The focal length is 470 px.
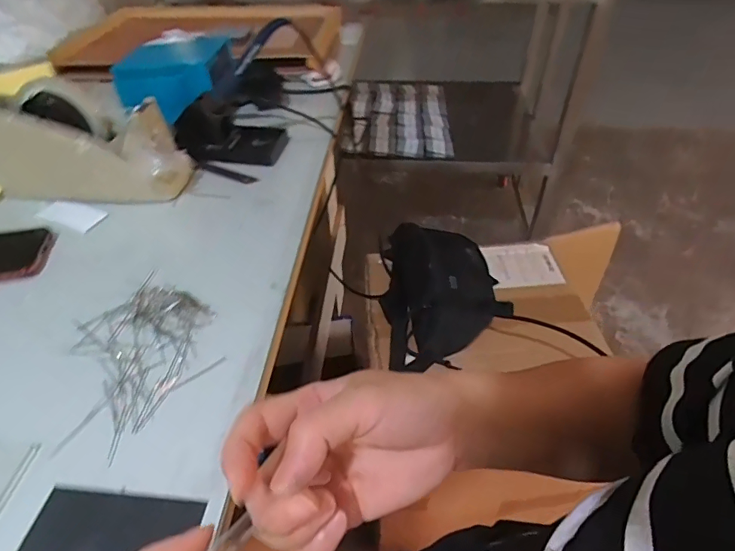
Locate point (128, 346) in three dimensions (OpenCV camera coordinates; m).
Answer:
(-0.202, 0.060, 0.395)

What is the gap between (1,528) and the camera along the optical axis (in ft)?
0.964

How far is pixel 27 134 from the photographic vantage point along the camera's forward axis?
512 mm

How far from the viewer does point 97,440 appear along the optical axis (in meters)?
0.337

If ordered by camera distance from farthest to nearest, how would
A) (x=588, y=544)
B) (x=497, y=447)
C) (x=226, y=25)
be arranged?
1. (x=226, y=25)
2. (x=497, y=447)
3. (x=588, y=544)

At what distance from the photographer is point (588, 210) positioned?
5.541ft

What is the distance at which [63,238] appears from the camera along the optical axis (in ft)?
1.651

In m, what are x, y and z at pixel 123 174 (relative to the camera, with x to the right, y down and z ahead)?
(-0.278, -0.115, 0.531)

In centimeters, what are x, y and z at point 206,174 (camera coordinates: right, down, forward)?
(-20.5, -12.9, 59.4)

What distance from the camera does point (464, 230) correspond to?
182.0 cm

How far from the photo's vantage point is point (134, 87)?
0.639 metres

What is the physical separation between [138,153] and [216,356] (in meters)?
0.264

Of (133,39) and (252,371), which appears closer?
(252,371)

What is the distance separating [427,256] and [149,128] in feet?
1.330

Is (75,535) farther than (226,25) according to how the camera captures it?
No

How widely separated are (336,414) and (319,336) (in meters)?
0.940

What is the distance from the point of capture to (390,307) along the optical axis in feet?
2.456

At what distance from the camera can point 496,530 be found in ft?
1.564

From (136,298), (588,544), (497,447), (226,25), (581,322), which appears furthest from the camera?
(226,25)

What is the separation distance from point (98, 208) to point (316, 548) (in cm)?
47.1

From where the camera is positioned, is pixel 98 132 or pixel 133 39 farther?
pixel 133 39

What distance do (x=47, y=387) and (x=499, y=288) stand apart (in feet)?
2.045

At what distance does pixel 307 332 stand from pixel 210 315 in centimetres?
69.4
